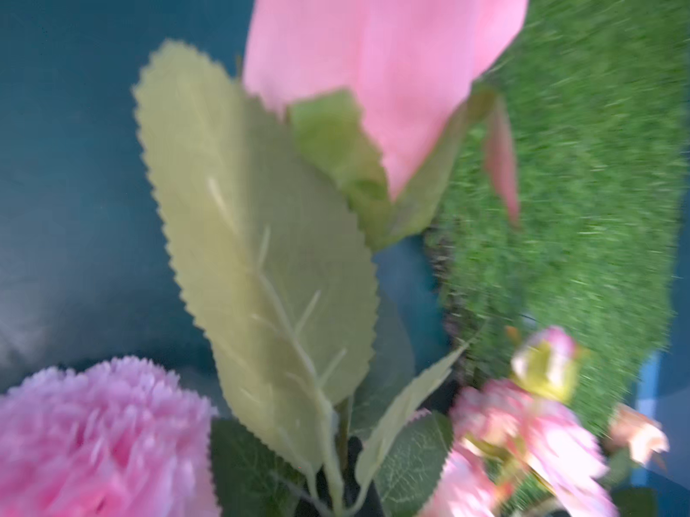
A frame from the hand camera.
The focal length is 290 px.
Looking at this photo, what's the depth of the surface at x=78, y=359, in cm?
8.9 cm.
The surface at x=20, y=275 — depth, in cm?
Roughly 8.1 cm from the viewpoint.
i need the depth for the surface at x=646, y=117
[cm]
Approximately 22.2 cm.
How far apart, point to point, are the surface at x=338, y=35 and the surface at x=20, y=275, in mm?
They're about 106 mm apart.
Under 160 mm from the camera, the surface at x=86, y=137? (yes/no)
yes
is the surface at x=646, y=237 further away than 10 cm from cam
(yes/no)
yes
